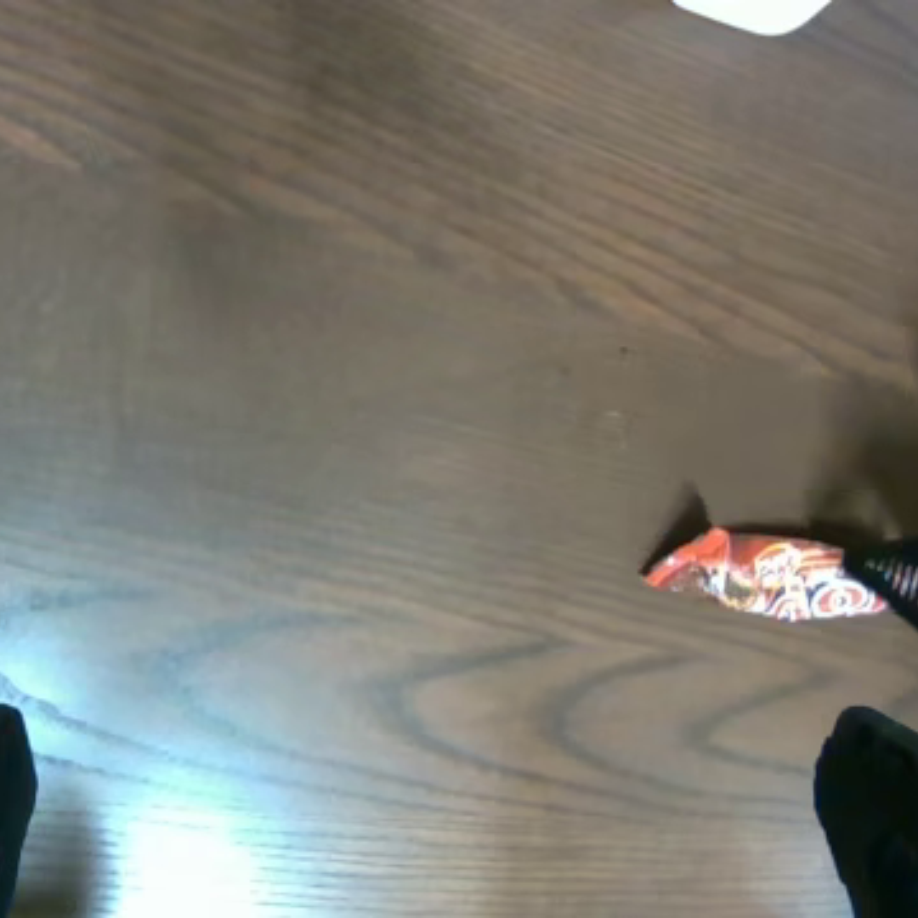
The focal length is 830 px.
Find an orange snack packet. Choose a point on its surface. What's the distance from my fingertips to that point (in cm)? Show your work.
Where the fingertips would meet: at (411, 754), depth ≈ 9.5 cm
Orange snack packet: at (773, 575), depth ≈ 46.5 cm
Forward = object depth - fingertip depth = 46.5 - 9.5 = 37.0 cm
Right of the fingertips ≈ 20.0 cm
Down from the fingertips ≈ 3.0 cm
Total distance = √(forward² + right² + down²) = √(37.0² + 20.0² + 3.0²) = 42.2 cm
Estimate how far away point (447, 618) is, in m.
0.433
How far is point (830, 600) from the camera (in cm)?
47.8
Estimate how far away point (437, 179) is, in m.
0.427
